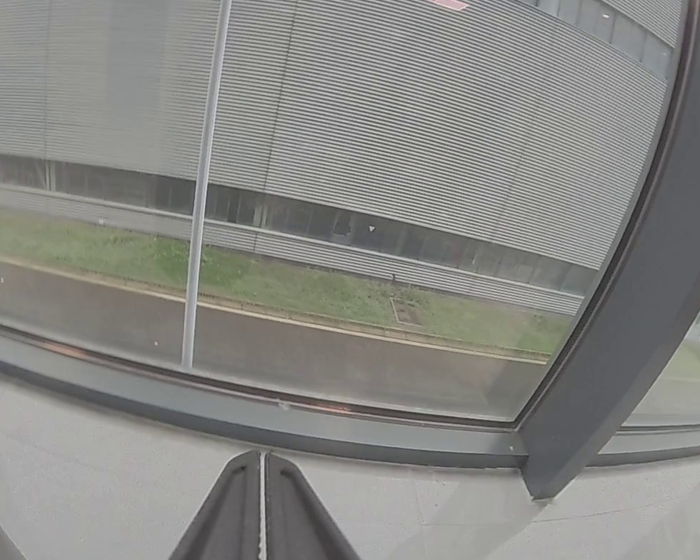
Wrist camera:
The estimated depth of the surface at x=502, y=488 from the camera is 26 inches.
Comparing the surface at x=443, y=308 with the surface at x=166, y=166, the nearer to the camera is the surface at x=166, y=166.
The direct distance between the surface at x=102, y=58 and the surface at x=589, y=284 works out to 34 inches.
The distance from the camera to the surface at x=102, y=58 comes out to 15 inches.
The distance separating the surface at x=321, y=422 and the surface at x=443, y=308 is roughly 11 inches.
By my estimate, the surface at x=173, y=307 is 23 inches from the camera.
